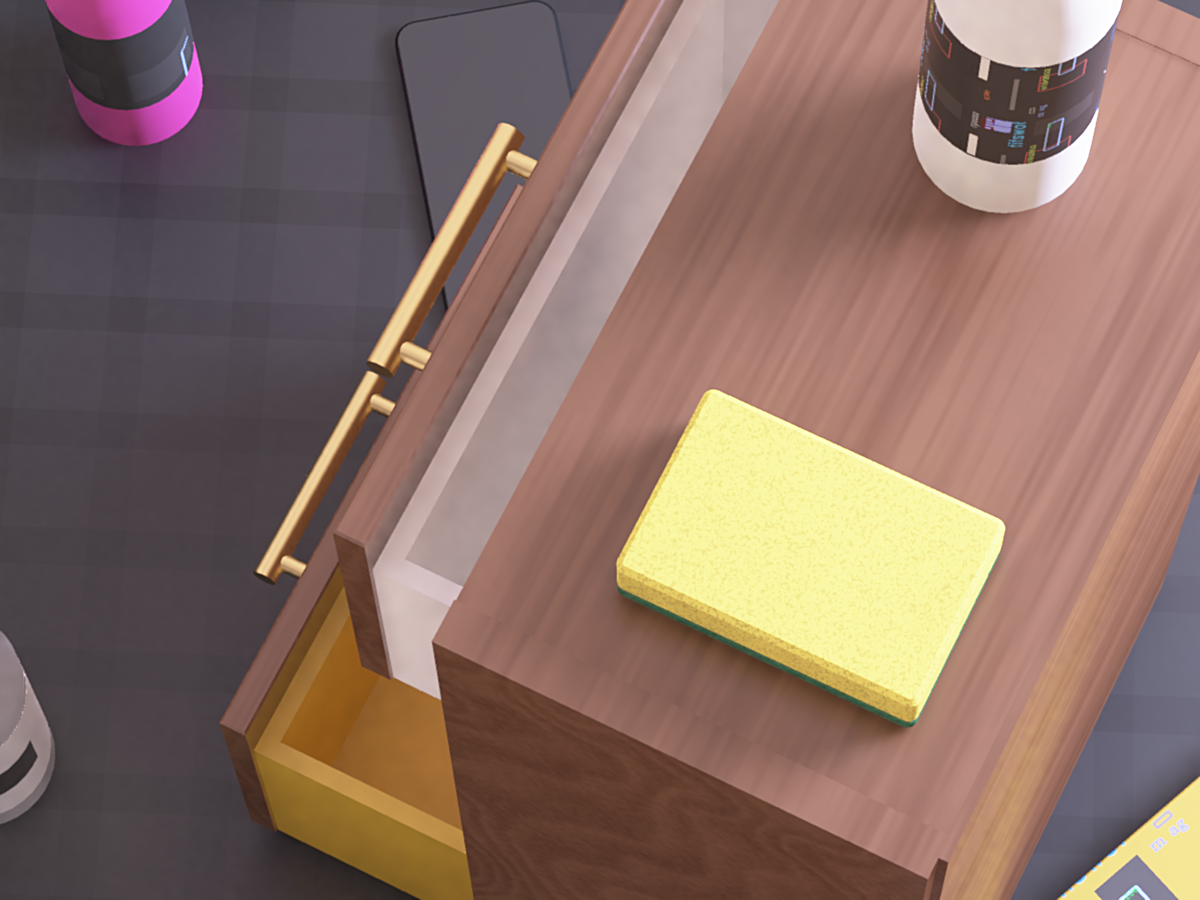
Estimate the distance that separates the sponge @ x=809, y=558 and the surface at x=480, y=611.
0.4 feet

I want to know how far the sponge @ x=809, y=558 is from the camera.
4.7 feet

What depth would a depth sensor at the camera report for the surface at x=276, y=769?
6.1 feet

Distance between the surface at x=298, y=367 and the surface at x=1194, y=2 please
1.5 feet

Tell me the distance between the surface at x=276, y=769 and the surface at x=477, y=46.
1.3 feet

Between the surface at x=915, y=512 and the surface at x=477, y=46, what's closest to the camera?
the surface at x=915, y=512

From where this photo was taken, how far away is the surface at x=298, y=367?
6.7 feet

